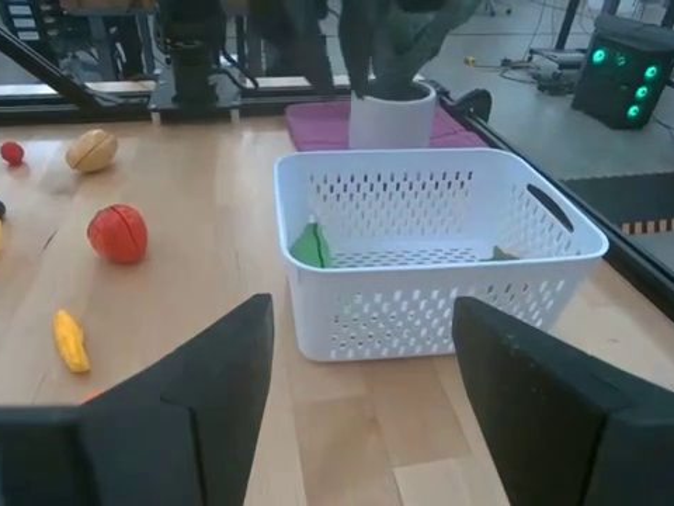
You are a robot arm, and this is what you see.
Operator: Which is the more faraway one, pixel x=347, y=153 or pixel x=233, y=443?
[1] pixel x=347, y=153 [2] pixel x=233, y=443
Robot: 1
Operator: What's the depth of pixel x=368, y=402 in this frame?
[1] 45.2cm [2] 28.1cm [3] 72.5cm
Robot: 2
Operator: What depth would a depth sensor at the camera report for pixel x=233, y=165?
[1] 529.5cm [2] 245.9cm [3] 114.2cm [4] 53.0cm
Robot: 4
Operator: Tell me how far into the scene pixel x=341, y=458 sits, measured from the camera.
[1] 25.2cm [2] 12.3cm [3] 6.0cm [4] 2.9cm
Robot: 1
